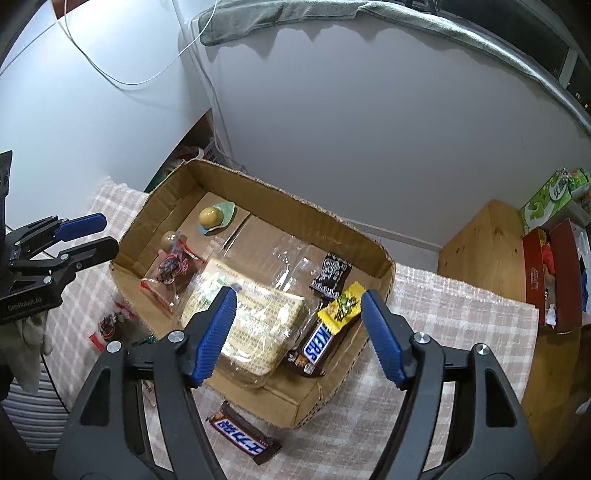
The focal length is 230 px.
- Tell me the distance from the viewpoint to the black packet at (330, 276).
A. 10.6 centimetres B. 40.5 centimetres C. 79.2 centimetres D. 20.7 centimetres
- D
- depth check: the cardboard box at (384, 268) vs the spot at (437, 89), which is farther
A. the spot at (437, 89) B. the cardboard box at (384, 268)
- A
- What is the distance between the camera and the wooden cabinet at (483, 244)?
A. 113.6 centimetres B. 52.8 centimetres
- B
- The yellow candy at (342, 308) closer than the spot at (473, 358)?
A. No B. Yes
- A
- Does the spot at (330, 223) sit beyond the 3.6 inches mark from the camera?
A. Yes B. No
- A
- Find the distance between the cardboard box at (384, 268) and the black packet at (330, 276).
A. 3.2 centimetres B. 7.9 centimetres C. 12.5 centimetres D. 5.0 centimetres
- D
